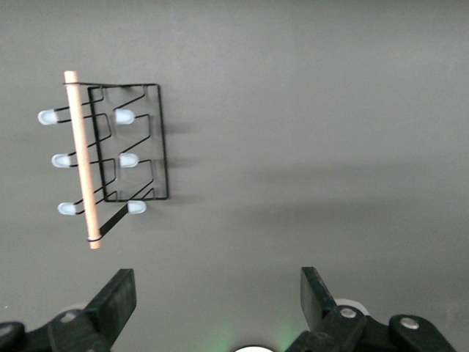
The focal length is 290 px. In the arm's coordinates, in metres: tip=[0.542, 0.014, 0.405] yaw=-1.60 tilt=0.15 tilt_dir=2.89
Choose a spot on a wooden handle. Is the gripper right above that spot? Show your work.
Wooden handle: at (70, 75)
Where the gripper would land: (238, 162)
Offset right in the picture: about -0.204 m
Offset up in the picture: about 0.148 m
Picture right, in the arm's axes = (cos(yaw), sin(yaw)) = (cos(-1.60), sin(-1.60)) = (-0.029, -1.000)
Picture up, in the arm's axes = (-sin(yaw), cos(yaw)) = (1.000, -0.029)
Move = offset right * picture right + offset up * picture up = -0.204 * (-0.029, -1.000) + 0.148 * (1.000, -0.029) = (0.154, 0.200) m
Target = tip + move = (0.542, 0.014) + (0.154, 0.200) = (0.696, 0.214) m
Length of the move = sqrt(0.154^2 + 0.200^2) = 0.252 m
Lined up (within 0.02 m)? 0.252 >= 0.02, so no
